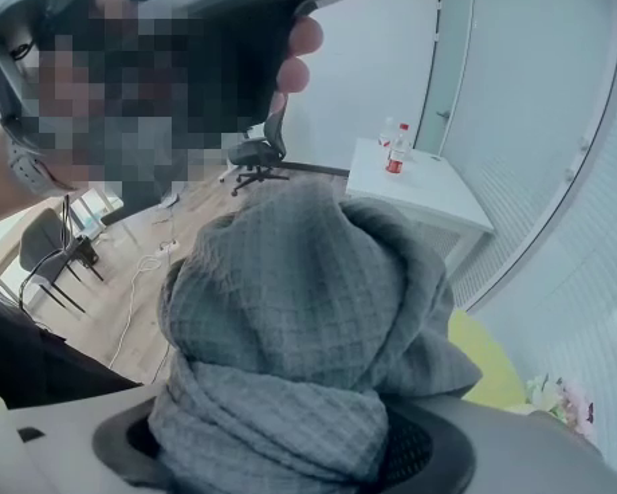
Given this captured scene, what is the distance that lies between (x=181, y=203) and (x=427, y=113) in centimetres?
272.3

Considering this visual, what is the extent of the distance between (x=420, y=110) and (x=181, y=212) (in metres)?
2.725

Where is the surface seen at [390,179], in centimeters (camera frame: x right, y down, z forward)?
(34.4, -28.4, 83.4)

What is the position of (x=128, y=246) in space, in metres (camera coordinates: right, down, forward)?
(-1.743, -0.068, 1.536)

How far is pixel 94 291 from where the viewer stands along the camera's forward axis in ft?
3.746

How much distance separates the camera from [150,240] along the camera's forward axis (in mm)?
1600

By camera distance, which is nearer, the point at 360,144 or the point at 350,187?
the point at 350,187

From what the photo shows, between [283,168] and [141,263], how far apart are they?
207.3cm

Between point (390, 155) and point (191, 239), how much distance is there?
63.89 inches

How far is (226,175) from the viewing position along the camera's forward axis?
247.9 centimetres

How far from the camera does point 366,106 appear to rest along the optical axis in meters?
2.022

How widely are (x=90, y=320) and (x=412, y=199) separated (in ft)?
7.134

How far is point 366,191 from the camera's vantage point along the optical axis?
737 millimetres

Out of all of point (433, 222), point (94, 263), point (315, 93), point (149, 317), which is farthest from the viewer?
point (315, 93)

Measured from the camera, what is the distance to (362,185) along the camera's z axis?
765mm

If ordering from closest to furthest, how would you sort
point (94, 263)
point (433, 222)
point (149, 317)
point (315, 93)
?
point (433, 222) < point (149, 317) < point (94, 263) < point (315, 93)

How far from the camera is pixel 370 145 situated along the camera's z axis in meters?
1.186

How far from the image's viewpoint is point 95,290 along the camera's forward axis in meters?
1.153

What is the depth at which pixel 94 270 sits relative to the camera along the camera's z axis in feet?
3.791

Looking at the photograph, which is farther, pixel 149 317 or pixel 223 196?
pixel 223 196

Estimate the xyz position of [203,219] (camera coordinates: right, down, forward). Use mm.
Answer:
(-1018, -295, 1835)

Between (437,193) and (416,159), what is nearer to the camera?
(437,193)

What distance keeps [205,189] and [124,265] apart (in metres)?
1.296
